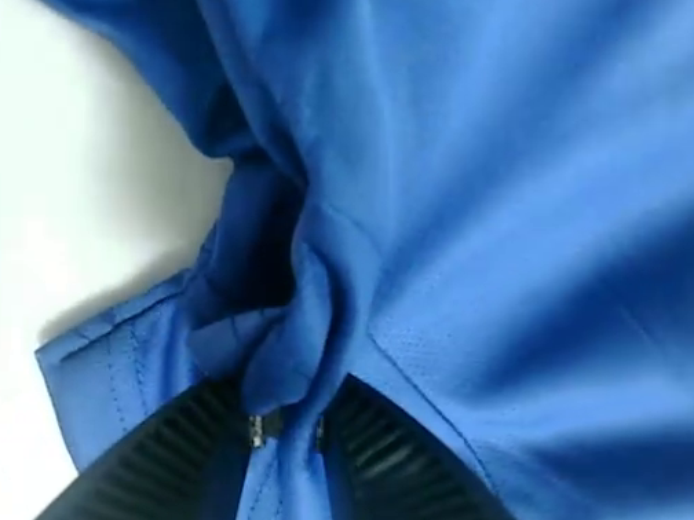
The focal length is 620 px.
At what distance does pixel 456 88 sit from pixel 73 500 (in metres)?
0.094

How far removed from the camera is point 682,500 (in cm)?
14.7

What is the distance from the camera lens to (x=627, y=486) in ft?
0.483

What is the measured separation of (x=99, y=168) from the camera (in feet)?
0.396

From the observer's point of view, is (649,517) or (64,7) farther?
(649,517)

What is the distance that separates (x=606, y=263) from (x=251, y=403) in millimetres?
83

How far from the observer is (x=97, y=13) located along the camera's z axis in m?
0.110

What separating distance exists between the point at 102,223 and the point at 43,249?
0.013 metres

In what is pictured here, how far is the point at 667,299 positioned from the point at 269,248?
0.293 feet

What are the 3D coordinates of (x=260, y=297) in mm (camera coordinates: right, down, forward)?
(-18, 8, 126)

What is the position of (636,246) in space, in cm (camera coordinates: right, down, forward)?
(6.3, -0.3, 13.9)

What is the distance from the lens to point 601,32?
4.86 inches

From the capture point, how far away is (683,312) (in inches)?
5.59

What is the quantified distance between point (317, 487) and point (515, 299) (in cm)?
5.9

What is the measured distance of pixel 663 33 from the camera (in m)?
0.125

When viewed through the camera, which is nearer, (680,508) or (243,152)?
(243,152)

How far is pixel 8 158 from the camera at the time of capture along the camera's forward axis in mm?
117

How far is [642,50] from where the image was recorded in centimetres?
12.5

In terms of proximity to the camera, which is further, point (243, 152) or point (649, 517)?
point (649, 517)

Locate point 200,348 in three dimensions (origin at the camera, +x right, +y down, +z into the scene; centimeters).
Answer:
(-2.9, 1.8, 12.1)

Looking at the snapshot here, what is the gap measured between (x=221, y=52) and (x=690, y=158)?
0.321 ft
